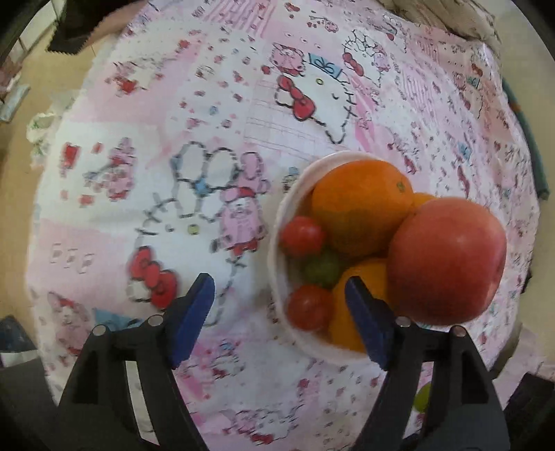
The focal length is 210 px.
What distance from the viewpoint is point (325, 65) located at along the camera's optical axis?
21.7 cm

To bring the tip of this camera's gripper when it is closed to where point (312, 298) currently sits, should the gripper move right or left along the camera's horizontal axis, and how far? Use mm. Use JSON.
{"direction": "right", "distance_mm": 22}

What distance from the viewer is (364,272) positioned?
0.144 meters

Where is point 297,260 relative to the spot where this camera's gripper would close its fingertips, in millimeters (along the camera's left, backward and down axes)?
(-14, -26, -7)

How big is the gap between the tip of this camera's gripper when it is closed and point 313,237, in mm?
35

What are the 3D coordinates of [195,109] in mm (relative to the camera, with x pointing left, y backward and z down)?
(72, -157, -98)

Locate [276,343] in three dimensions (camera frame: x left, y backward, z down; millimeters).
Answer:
(2, -157, 101)

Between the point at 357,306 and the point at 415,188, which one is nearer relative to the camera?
the point at 357,306

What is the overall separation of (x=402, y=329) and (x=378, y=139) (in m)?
0.220

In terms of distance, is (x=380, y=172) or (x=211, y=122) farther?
(x=211, y=122)

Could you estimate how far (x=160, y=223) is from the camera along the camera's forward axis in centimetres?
14.1

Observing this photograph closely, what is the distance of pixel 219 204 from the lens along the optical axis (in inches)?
6.18

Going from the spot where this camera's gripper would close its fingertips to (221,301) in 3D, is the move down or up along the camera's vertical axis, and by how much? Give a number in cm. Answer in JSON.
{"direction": "down", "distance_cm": 2.1}

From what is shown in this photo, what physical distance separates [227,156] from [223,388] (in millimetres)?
194

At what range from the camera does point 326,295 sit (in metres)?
0.140

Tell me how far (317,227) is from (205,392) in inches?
6.47

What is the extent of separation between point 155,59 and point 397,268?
275 mm

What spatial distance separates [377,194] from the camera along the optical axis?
122 mm

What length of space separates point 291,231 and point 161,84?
0.588 ft

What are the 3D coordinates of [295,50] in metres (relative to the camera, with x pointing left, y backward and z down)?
(-0.021, -0.206, -0.217)

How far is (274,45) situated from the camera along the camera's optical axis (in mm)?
196

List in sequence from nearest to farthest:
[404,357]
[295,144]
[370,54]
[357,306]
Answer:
[404,357] < [357,306] < [295,144] < [370,54]

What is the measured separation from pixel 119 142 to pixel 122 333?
0.151 metres

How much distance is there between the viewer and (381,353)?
0.063 meters

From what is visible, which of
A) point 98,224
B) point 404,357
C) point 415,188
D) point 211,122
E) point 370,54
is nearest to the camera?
point 404,357

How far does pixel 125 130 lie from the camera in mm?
135

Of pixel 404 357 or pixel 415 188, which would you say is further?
pixel 415 188
